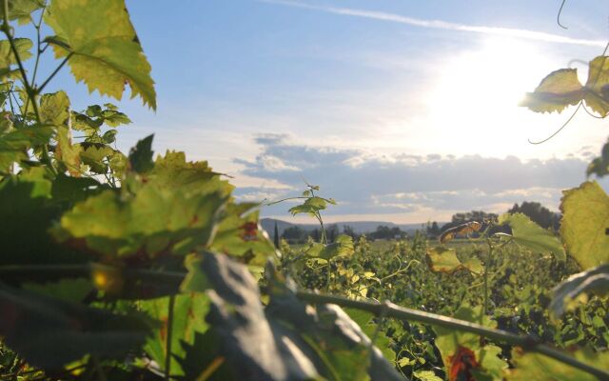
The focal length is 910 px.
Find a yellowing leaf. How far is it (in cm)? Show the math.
Location: (533, 235)
Endpoints: (501, 215), (565, 256)
Size in pixels = √((565 − 501)² + (256 − 215)²) = 76 px
Actual size ≈ 9.3 cm
Distance = focal length × actual size / size in pixels = 910 × 9.3 / 76 = 111.4 cm
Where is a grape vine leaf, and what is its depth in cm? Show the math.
Location: (144, 222)
Endpoints: (62, 226), (218, 216)
Size in pixels = √((218 − 62)² + (226 − 216)²) = 156 px
Actual size ≈ 12.3 cm
Distance = focal length × actual size / size in pixels = 910 × 12.3 / 156 = 71.8 cm
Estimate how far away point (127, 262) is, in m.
0.742
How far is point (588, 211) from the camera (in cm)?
99.1
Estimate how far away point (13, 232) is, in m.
0.772
